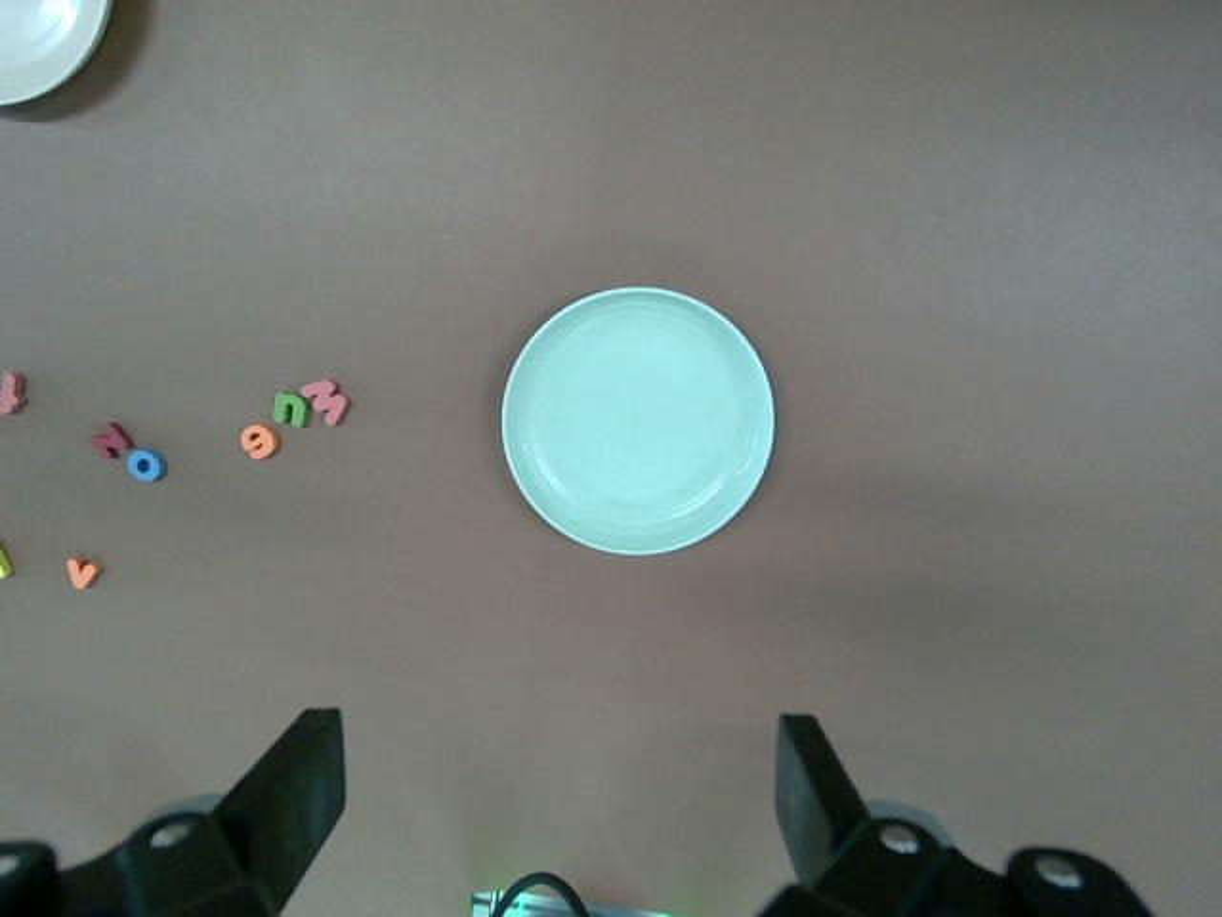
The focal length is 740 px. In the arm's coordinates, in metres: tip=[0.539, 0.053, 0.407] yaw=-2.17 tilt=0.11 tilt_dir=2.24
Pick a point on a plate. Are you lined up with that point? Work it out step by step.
Plate: pixel (638, 396)
Where the gripper would land: (613, 423)
Error right in the picture ≈ 0.019 m
Error up in the picture ≈ 0.020 m
Picture right, in the arm's axes = (cos(yaw), sin(yaw)) = (cos(-2.17), sin(-2.17)) = (-0.564, -0.826)
Picture up, in the arm's axes = (-sin(yaw), cos(yaw)) = (0.826, -0.564)
Move = error right × picture right + error up × picture up = 0.019 × (-0.564, -0.826) + 0.020 × (0.826, -0.564) = (0.006, -0.027) m
New position = tip + move = (0.539, 0.053) + (0.006, -0.027) = (0.545, 0.026) m
Length of the move = √(0.006² + (-0.027)²) = 0.028 m
Lined up (within 0.02 m)? 0.028 ≥ 0.02, so no
